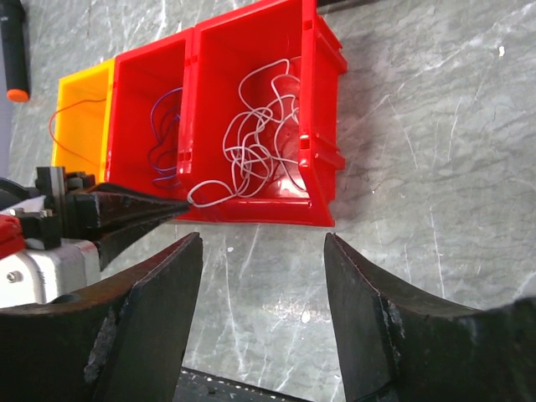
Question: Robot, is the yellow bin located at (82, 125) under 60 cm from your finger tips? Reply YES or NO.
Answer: YES

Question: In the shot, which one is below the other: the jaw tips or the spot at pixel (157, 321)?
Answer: the spot at pixel (157, 321)

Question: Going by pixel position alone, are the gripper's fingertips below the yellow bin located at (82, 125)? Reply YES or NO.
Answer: YES

